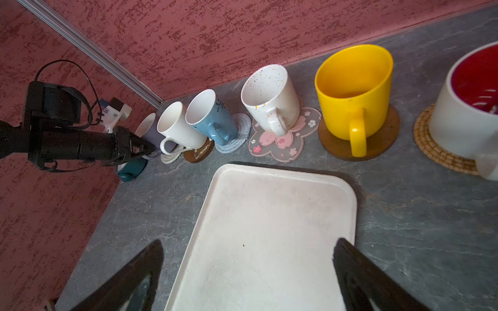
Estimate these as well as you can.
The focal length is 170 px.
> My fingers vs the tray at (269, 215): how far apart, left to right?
Something like 3.7 cm to the right.
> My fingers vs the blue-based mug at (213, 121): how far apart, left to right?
Something like 6.6 cm to the left.
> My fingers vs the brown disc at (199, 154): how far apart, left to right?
Something like 12.4 cm to the left.
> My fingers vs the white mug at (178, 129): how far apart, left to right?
Something like 15.2 cm to the left.
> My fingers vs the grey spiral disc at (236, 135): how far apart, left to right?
Something like 2.5 cm to the left.
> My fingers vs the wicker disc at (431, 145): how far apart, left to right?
Something like 23.6 cm to the right.
